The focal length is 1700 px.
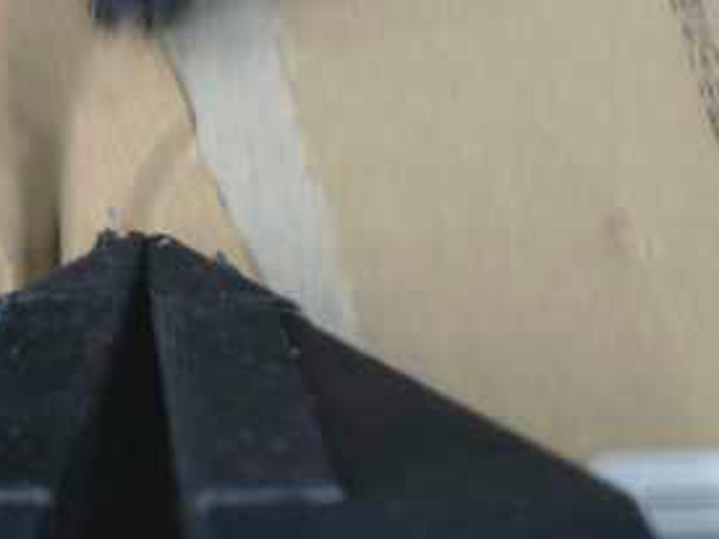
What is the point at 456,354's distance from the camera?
0.170 metres

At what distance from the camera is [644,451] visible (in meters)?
0.168

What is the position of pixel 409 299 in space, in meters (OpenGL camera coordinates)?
(0.005, -0.003, -0.172)

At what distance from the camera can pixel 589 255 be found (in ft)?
0.587

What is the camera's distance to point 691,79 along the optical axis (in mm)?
194

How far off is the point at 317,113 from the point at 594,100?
3.1 cm

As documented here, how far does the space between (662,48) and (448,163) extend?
1.26 inches

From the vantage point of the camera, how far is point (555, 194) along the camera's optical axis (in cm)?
18.2

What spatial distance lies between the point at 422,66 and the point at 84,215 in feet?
0.139

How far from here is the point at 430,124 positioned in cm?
18.3

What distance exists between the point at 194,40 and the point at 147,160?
0.019 metres

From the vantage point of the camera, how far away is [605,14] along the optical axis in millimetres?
197

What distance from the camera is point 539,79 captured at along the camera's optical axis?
0.190m

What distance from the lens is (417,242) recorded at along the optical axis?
17.6cm

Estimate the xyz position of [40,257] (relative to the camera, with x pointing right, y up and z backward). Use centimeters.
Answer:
(-3.2, 0.1, -16.7)

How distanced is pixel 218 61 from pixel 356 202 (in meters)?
0.023

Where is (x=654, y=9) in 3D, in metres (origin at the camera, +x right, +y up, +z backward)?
(0.034, 0.030, -0.199)

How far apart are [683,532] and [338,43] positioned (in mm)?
63
